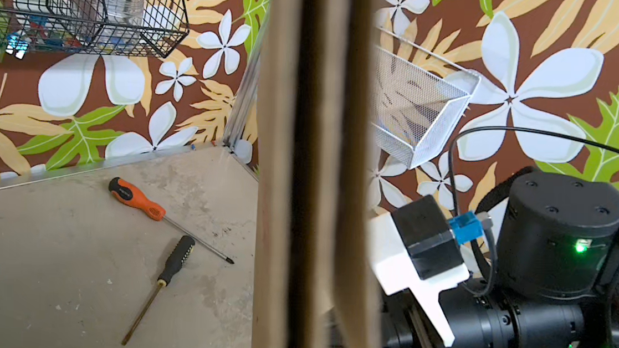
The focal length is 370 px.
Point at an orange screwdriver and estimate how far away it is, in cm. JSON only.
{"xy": [126, 192], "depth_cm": 65.5}
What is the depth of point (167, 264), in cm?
58.5
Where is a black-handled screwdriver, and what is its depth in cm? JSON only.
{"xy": [185, 245], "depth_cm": 62.0}
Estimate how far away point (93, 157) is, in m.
0.742
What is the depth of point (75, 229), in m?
0.588
